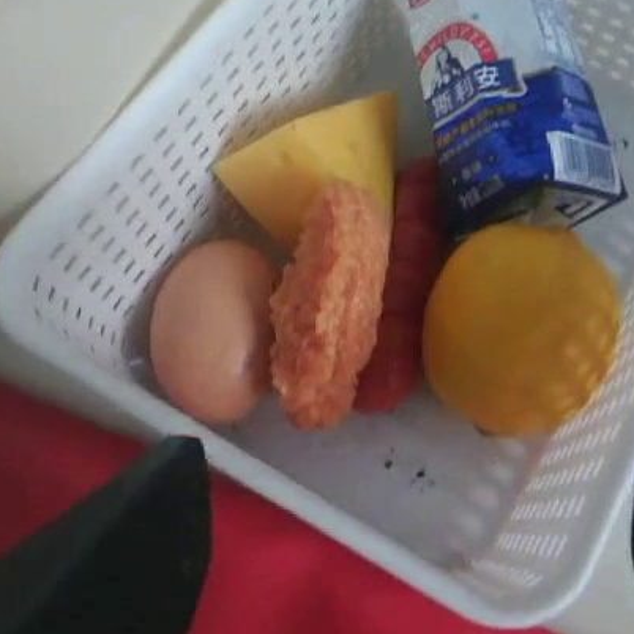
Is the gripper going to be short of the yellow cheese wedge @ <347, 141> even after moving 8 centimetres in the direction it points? Yes.
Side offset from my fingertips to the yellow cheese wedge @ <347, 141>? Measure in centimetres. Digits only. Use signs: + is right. -2.2
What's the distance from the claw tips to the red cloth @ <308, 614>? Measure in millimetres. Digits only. 120
